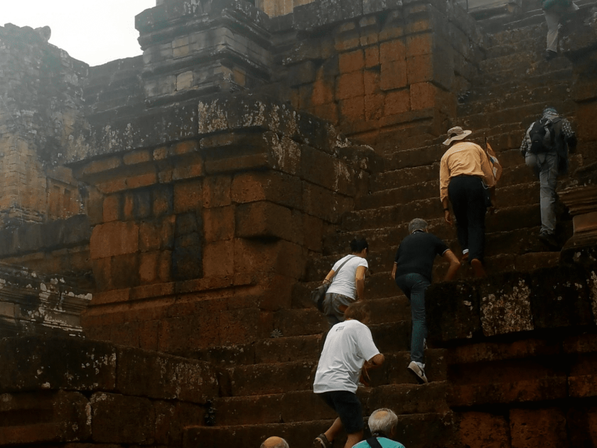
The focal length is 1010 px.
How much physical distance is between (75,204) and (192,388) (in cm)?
1508

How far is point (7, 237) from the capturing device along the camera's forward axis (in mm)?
14305

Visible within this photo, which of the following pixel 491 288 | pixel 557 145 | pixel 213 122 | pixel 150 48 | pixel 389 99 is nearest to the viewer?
pixel 491 288

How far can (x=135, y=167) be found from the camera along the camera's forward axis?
1123 cm

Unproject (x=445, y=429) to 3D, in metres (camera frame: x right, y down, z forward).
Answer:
(1.02, 1.42, 6.93)

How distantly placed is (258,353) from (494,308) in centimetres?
383

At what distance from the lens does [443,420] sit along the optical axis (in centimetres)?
698

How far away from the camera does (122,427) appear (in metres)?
7.57

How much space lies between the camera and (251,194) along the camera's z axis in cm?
1043

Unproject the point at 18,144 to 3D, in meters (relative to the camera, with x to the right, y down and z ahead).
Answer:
(-5.88, -1.67, 21.40)

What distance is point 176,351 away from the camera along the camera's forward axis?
1011cm

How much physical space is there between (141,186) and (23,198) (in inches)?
431

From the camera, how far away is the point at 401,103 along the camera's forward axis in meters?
13.8

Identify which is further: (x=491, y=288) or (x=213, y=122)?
(x=213, y=122)

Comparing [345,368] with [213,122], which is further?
[213,122]

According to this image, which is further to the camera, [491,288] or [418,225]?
[418,225]

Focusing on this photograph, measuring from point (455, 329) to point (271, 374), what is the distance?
3.09 m

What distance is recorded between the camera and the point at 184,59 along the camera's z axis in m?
18.1

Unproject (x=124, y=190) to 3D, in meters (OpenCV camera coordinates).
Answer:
(-1.95, -0.38, 11.33)

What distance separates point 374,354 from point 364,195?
5141mm

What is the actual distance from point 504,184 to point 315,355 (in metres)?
3.25

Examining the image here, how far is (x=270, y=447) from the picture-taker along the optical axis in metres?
6.26

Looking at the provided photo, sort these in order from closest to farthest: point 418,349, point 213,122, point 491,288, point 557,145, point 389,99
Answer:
point 491,288 → point 418,349 → point 557,145 → point 213,122 → point 389,99
